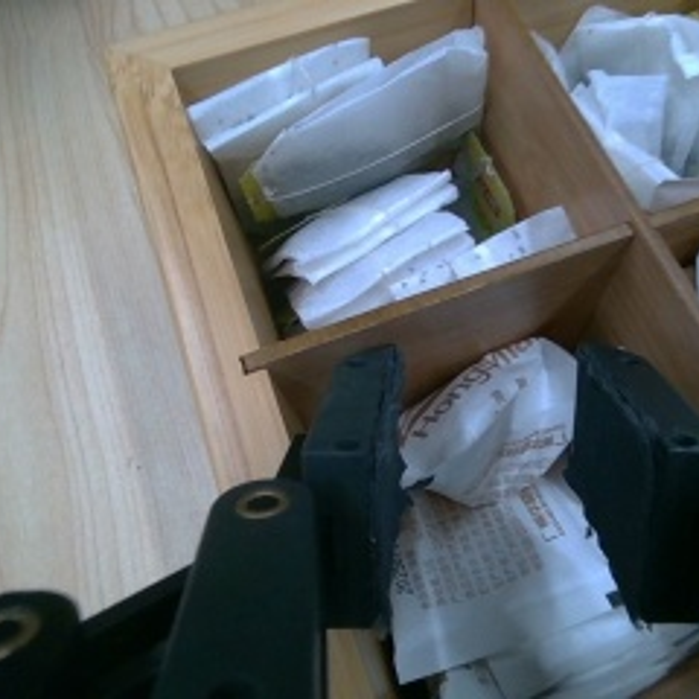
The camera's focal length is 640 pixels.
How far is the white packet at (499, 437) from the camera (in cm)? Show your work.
Physical span ≈ 2.5 cm
Edge pixels: (458, 379), (528, 479)
Apparent span = sqrt((528 - 458)^2 + (479 - 379)^2) = 122 px
Distance from the camera = focal length * physical span / apparent span = 640 * 2.5 / 122 = 13.1 cm
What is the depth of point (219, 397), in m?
0.100
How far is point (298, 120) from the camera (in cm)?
13.0
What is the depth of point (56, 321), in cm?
18.7
